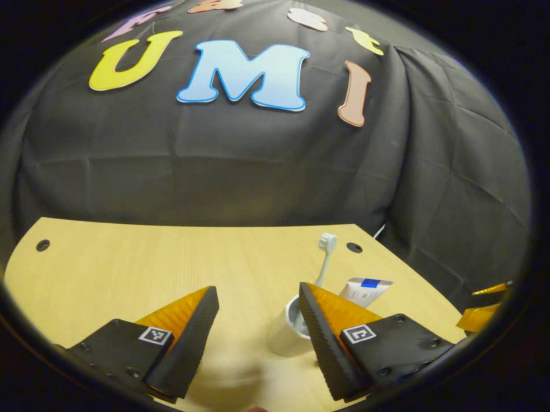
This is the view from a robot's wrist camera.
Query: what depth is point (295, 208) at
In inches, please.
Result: 27.7 inches from the camera.
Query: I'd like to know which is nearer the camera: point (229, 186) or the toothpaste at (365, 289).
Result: The toothpaste at (365, 289) is closer to the camera.
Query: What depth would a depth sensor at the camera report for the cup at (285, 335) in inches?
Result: Its depth is about 6.4 inches.
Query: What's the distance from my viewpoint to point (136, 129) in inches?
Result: 15.0 inches.
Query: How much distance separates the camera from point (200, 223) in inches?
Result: About 23.8 inches from the camera.
